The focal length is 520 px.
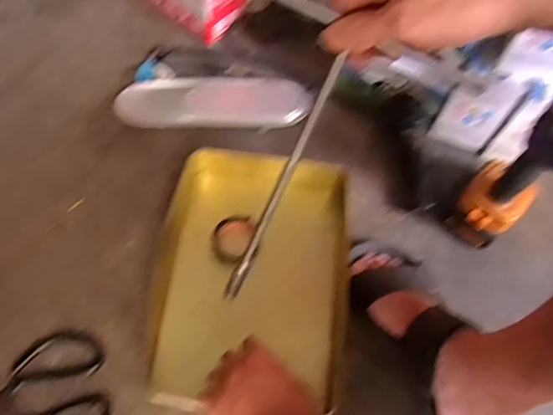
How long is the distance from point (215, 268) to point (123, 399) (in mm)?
179

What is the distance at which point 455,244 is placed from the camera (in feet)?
2.311

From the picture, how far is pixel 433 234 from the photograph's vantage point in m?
0.703

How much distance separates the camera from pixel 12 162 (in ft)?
2.369

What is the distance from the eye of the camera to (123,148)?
731 mm

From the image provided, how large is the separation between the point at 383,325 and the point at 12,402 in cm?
41.9

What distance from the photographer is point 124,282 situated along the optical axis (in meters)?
0.633

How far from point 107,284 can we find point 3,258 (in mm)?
130

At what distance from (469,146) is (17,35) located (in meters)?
0.710

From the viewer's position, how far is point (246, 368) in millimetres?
483

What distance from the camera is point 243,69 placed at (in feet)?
2.605

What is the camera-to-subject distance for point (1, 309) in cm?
60.4

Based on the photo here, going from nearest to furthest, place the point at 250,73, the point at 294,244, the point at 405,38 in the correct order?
the point at 405,38, the point at 294,244, the point at 250,73

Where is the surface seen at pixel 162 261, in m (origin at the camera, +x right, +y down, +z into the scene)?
(-0.141, 0.067, 0.646)

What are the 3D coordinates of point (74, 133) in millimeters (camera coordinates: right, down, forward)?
(-285, -104, 736)

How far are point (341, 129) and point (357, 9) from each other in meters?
0.399

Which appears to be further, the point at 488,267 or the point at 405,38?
the point at 488,267

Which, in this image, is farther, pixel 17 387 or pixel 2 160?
pixel 2 160

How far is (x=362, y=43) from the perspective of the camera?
0.348 m

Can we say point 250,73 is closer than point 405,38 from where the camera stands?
No

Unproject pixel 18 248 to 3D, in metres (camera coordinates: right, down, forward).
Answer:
(-0.317, 0.051, 0.641)

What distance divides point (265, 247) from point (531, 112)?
382 mm

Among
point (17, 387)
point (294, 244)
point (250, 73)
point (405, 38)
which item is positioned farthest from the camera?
point (250, 73)
